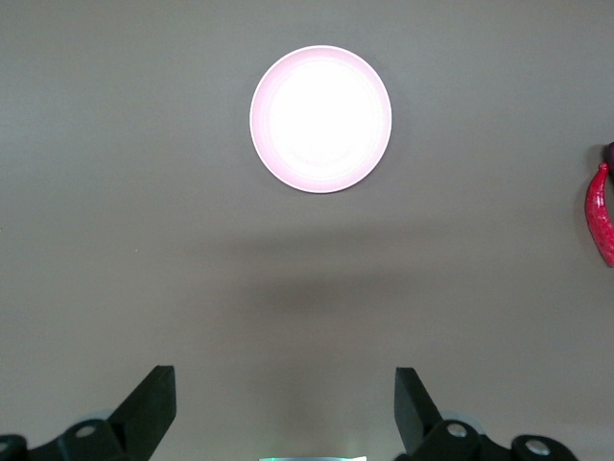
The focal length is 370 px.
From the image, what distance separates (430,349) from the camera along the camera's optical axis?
605 mm

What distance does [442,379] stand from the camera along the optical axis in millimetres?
615

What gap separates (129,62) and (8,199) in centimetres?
29.2

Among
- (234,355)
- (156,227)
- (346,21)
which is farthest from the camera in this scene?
(234,355)

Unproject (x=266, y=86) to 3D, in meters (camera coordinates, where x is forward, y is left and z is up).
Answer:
(0.517, 0.061, 0.206)

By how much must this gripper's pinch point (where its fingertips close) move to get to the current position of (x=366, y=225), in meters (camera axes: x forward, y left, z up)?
(0.404, -0.097, 0.077)

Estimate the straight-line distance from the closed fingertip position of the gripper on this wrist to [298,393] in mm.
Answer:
511

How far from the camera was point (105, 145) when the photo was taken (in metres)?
0.558

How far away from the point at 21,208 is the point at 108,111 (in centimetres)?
21.5

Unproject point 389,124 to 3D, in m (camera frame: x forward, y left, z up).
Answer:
(0.515, -0.111, 0.153)

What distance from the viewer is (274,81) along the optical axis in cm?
51.7

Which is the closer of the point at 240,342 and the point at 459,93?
the point at 459,93

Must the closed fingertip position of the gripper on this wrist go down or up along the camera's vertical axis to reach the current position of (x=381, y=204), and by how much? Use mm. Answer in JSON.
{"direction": "up", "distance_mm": 108}

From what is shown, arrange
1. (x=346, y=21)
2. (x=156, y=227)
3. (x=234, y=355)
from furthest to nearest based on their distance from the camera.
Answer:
1. (x=234, y=355)
2. (x=156, y=227)
3. (x=346, y=21)

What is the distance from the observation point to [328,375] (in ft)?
2.040

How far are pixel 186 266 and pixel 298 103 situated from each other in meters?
0.305

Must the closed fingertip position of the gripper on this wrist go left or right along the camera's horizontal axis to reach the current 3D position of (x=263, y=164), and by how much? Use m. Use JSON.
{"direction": "left", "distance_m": 0.059}

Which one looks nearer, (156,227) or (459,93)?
(459,93)

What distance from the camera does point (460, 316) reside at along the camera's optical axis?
0.592 metres

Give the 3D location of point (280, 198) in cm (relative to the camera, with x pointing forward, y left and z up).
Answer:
(56.5, 4.5, 5.5)

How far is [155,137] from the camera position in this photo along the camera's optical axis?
1.813ft

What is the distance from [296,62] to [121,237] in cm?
37.8

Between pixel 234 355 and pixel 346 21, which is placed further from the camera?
pixel 234 355

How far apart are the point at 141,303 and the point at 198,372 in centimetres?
15.1

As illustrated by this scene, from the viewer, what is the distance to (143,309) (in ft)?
2.003

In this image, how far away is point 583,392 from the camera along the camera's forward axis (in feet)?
2.007

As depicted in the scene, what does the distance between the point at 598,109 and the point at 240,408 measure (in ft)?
2.372
